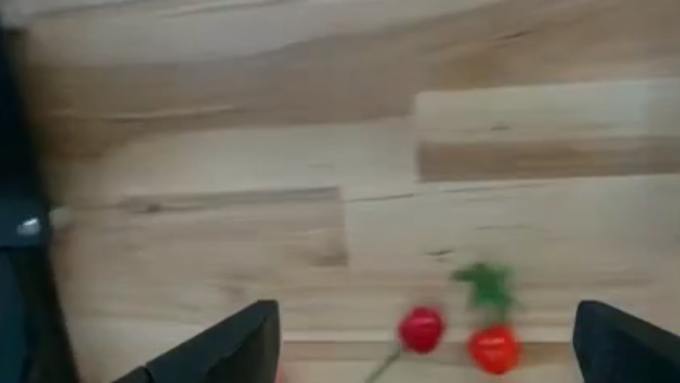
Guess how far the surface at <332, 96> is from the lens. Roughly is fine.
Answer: Approximately 11in.
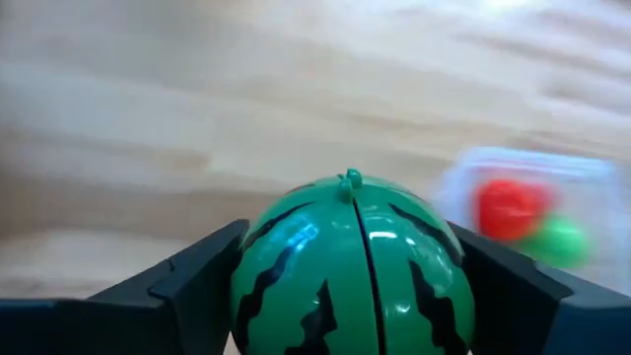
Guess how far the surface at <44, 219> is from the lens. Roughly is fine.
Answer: Approximately 9in.
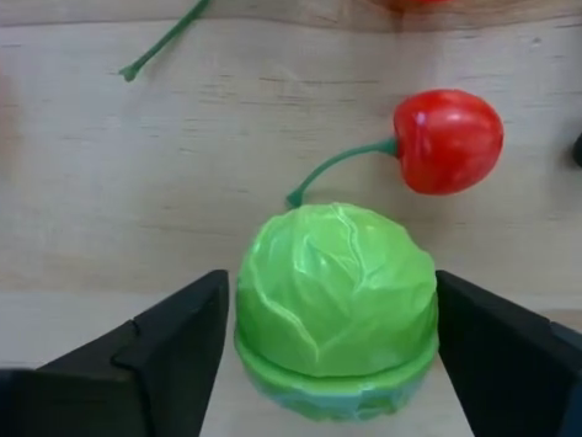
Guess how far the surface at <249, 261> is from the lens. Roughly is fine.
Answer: Approximately 4in.
